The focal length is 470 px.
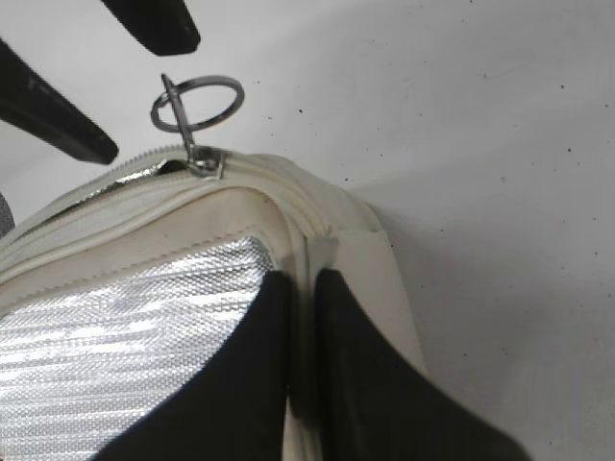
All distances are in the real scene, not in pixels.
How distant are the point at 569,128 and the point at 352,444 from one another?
0.687 ft

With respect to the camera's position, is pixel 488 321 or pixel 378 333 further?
pixel 488 321

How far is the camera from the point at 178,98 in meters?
0.291

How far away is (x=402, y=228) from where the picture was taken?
0.243 m

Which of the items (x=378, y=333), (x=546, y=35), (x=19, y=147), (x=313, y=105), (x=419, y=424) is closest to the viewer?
(x=419, y=424)

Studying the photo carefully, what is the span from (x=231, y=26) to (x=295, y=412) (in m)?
0.239

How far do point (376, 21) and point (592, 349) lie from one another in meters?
0.190

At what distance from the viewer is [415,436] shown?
0.058m

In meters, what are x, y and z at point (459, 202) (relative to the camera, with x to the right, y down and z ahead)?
(0.074, -0.005, 0.234)

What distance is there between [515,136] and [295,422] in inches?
7.03

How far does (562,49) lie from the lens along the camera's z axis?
0.221 meters

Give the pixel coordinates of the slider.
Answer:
(204, 163)

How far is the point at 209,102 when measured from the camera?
0.285m

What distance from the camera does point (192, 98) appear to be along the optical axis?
289mm

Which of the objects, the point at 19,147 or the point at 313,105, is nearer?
the point at 313,105

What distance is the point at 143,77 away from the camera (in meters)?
0.302

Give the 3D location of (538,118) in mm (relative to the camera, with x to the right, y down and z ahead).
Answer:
(108, -45, 224)

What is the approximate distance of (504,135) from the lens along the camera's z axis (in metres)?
0.228
